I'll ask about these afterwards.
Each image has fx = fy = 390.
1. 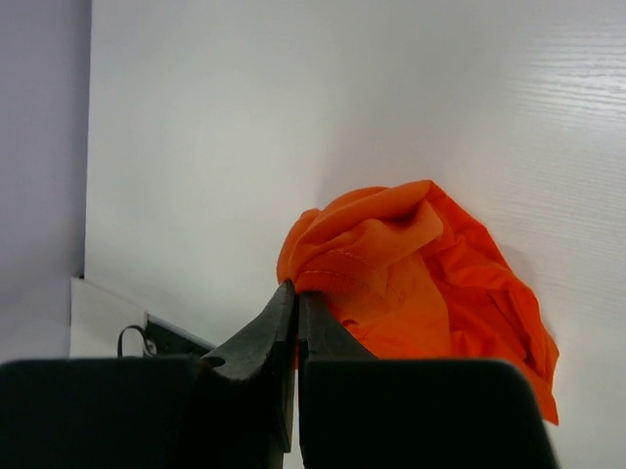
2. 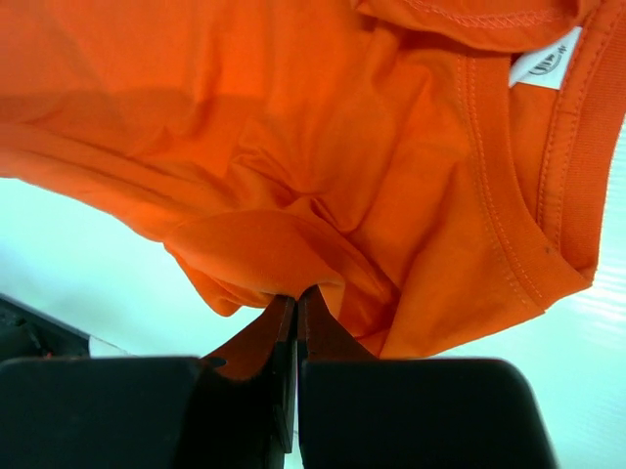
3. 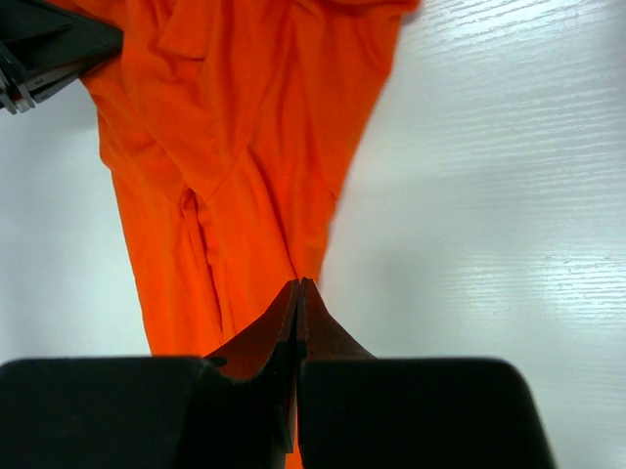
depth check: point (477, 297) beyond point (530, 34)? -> yes
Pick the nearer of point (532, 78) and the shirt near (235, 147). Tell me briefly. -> Going with point (532, 78).
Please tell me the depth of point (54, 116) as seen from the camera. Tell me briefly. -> Roughly 13.9 in from the viewpoint.
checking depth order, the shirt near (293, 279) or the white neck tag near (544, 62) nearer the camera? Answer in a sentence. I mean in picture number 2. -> The nearer one is the shirt.
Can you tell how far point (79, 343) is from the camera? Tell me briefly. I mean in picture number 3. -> Somewhere near 18.0 in.
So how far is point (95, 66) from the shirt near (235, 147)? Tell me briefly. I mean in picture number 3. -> Around 5.5 in.
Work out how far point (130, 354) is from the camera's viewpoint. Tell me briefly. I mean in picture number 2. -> Close to 15.6 in.
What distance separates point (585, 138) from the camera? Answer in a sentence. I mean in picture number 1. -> The depth is 12.7 in.
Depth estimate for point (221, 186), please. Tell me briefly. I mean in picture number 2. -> Roughly 9.8 in.
